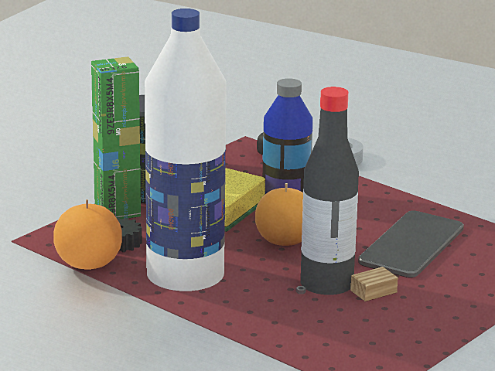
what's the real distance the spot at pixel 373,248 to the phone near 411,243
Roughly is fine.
roughly 5 cm
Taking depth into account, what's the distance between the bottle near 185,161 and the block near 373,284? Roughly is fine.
roughly 25 cm
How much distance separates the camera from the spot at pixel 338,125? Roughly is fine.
roughly 181 cm
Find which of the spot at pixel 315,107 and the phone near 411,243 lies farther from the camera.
the spot at pixel 315,107
